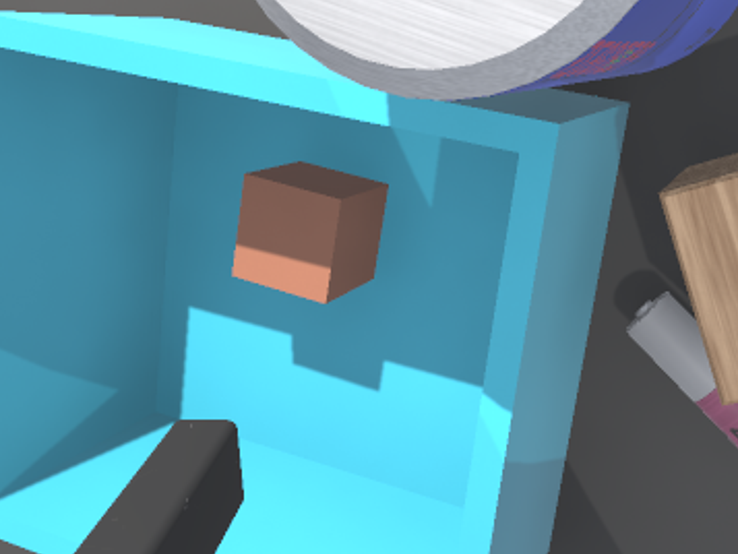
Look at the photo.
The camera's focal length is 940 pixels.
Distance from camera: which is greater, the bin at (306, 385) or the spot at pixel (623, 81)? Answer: That would be the bin at (306, 385).
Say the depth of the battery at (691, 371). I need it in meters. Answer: 0.217 meters or so.
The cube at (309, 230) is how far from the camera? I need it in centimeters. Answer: About 23.6 centimeters.
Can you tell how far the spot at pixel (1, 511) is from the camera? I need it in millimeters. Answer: Looks like 251 millimeters.
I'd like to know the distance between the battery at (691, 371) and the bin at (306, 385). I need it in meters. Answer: 0.113 meters
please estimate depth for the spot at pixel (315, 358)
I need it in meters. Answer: It's about 0.277 meters away.
